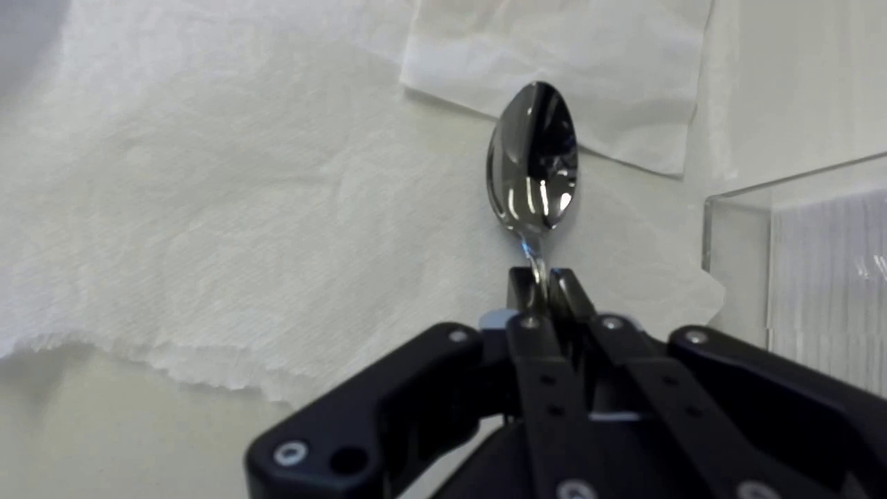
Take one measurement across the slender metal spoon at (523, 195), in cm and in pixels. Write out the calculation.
True size ≈ 3.1 cm
Opposite edges: (488, 195), (573, 195)
Size in the image = 573 - 488 = 85 px
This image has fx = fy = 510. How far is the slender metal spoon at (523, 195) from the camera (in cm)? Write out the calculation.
Distance = focal length * true size / size in the image = 510 * 3.1 / 85 = 18.6 cm
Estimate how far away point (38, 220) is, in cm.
15.3
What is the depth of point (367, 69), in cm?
18.3
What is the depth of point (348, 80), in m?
0.181
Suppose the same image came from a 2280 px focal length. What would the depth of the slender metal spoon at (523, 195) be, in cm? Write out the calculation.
Distance = focal length * true size / size in the image = 2280 * 3.1 / 85 = 83.2 cm
